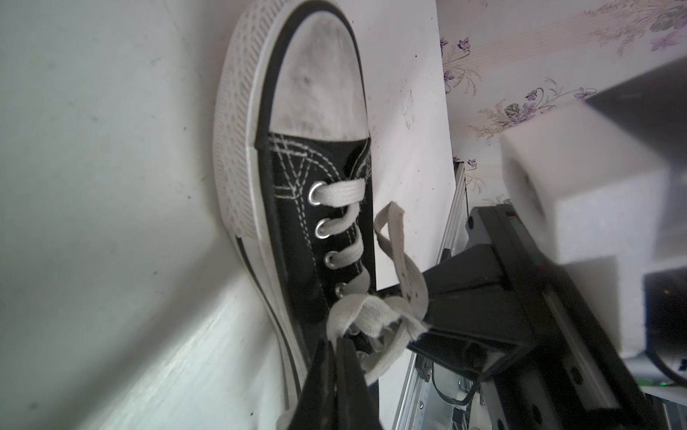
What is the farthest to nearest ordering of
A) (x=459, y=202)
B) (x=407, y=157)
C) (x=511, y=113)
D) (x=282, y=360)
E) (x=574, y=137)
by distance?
1. (x=459, y=202)
2. (x=511, y=113)
3. (x=407, y=157)
4. (x=282, y=360)
5. (x=574, y=137)

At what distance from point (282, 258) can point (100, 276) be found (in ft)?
0.169

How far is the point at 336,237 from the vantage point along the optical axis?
0.344 feet

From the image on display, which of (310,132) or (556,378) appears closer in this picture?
(310,132)

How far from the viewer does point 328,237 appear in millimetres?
101

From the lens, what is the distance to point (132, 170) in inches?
2.79

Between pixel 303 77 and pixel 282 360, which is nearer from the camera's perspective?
pixel 303 77

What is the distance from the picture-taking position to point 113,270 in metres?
0.071

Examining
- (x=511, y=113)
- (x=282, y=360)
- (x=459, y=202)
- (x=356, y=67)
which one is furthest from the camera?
(x=459, y=202)

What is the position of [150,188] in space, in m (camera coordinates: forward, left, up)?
(0.075, 0.061, 0.008)

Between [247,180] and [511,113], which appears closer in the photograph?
[247,180]

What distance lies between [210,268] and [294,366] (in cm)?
6.5

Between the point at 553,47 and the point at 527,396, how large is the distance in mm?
481

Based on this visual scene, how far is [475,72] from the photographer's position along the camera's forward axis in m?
0.446

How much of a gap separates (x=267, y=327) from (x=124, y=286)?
0.067m

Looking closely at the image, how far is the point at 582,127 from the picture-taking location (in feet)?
0.216

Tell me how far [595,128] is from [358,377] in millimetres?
90

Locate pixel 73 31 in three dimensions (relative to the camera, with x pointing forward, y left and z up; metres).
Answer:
(0.059, 0.067, 0.043)

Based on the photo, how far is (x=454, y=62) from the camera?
44.6cm

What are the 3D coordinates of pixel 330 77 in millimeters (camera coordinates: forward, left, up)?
(91, 5, 48)

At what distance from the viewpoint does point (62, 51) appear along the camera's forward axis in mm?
57

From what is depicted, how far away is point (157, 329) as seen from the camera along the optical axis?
0.271ft

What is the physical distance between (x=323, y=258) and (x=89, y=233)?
7.3 cm
